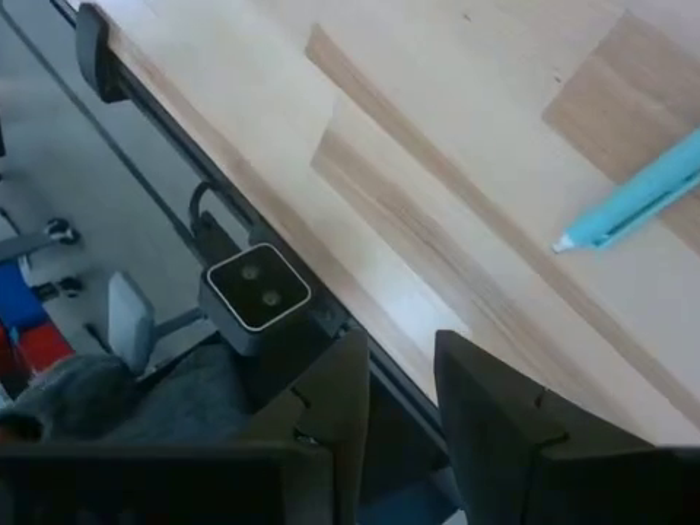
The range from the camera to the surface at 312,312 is 26.0 centimetres.
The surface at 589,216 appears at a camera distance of 15.5 centimetres.
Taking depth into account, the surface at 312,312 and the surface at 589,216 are 15.0 centimetres apart.
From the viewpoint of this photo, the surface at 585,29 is 13.8 centimetres away.
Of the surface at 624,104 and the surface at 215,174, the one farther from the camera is the surface at 215,174.
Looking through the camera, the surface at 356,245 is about 23.8 centimetres away.
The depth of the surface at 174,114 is 29.9 centimetres.
